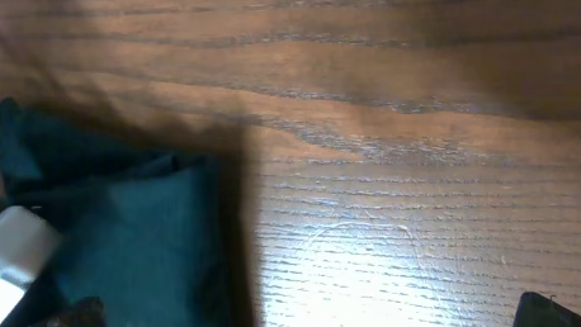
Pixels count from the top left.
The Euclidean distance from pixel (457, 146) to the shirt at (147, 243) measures 14 centimeters.
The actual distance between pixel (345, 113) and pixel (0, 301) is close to 15 centimeters.
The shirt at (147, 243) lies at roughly 18 centimeters from the camera.
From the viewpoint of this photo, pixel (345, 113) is 18 centimeters away.
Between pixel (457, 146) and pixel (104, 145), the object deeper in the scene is pixel (104, 145).
